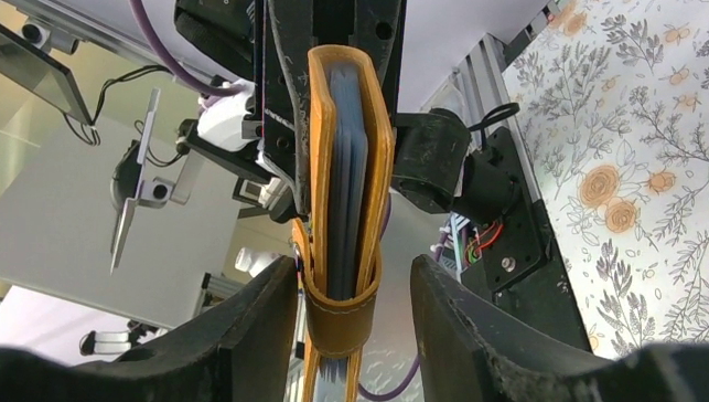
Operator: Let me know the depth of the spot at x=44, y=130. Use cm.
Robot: about 286.3 cm
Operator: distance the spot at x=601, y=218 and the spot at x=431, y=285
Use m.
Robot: about 0.343 m
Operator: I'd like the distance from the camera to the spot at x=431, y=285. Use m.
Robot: about 0.111 m
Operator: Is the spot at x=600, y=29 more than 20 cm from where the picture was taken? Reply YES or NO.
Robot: YES
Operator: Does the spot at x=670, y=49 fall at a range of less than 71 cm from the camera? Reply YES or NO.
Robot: YES
